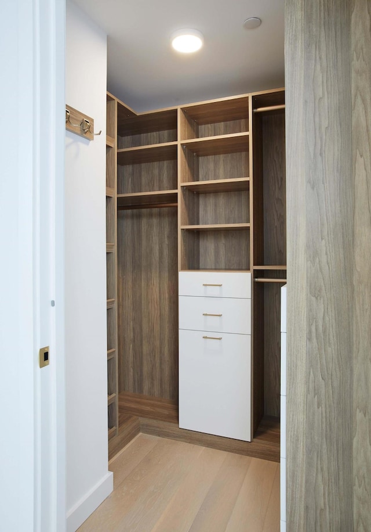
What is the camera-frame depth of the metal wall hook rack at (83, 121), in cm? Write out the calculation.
Opposite edges: (65, 115), (100, 134)
Actual span across the line of sight ≈ 19.9 cm
Apparent span = √((100 - 65)² + (134 - 115)²) = 40 px
Focal length ≈ 360 px
Distance from the camera = focal length · actual span / apparent span = 360 · 19.9 / 40 = 179.1 cm
